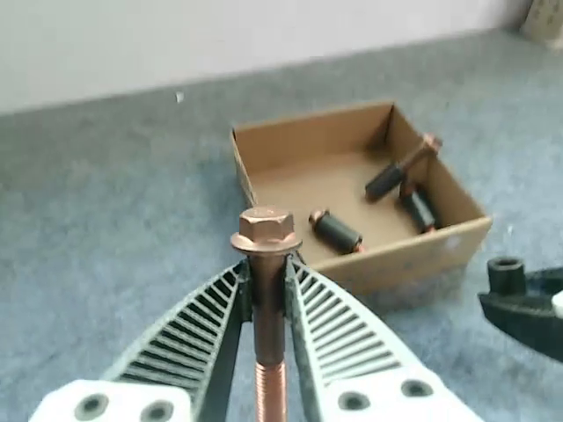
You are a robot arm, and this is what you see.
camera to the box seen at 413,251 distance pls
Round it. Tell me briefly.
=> It's 10 inches away.
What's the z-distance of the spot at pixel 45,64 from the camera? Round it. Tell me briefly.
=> The spot at pixel 45,64 sits about 16 inches away.
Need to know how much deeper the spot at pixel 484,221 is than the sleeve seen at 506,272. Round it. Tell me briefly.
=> Just about 2 inches.
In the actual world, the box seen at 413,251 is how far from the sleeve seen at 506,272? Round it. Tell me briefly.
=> I get 2 inches.
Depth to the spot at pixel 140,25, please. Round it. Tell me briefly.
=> About 16 inches from the camera.
